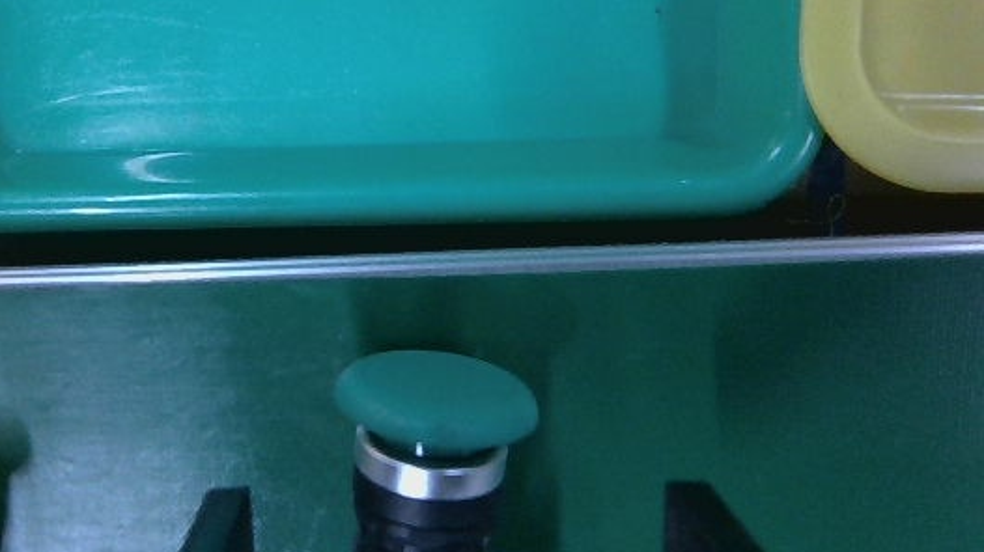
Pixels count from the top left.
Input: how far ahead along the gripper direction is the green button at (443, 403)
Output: About 0.8 inches
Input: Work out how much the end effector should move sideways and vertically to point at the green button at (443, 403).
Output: Left by 0.0 inches / up by 0.6 inches
